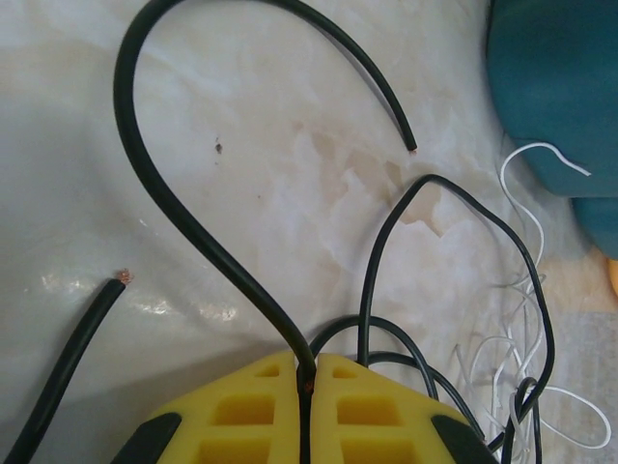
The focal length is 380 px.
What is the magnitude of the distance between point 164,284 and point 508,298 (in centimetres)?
19.6

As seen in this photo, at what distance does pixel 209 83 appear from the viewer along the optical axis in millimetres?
89

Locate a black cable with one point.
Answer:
(185, 217)

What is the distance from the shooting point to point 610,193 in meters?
0.22

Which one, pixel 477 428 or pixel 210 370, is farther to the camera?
pixel 477 428

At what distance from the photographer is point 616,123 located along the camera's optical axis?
0.535 ft

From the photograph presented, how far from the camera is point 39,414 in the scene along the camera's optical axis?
63mm

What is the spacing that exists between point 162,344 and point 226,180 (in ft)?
0.13

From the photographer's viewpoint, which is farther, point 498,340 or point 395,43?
point 498,340

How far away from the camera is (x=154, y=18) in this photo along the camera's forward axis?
78mm

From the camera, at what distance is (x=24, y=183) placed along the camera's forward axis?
0.06 meters

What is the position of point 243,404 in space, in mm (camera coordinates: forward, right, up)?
(72, -11, -32)

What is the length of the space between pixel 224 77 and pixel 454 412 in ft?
0.28

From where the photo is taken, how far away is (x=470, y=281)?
17.9 cm

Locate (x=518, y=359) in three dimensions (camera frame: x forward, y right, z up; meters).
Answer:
(0.218, 0.125, -0.072)

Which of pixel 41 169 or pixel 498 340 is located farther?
pixel 498 340

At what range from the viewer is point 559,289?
27.9 cm
